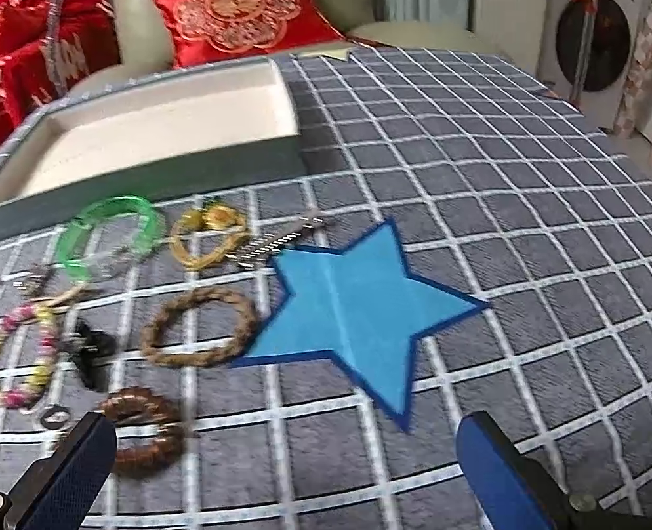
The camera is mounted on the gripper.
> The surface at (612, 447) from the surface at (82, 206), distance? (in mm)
369
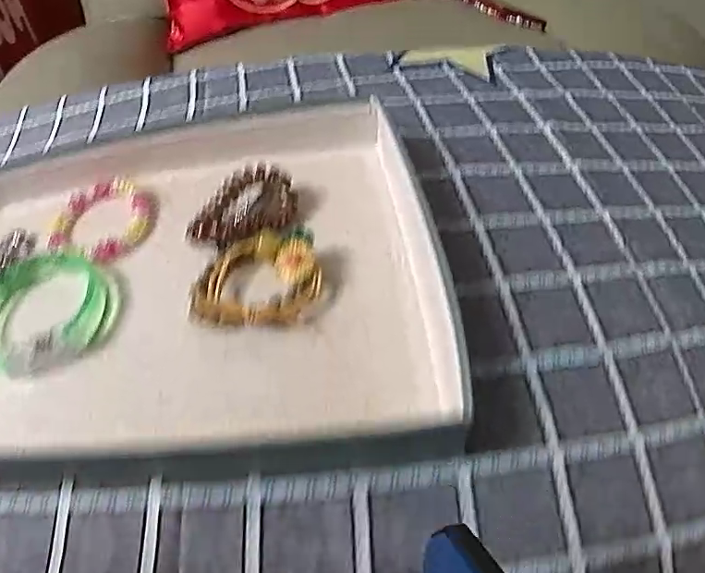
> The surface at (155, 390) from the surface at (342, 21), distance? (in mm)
641
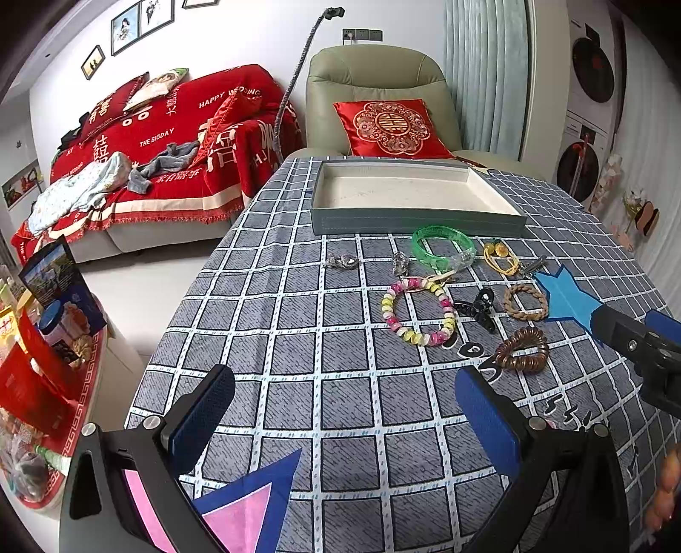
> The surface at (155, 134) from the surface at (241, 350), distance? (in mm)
1829
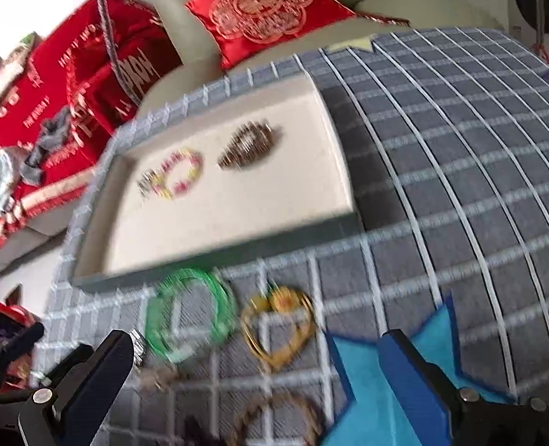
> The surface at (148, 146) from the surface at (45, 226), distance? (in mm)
1327
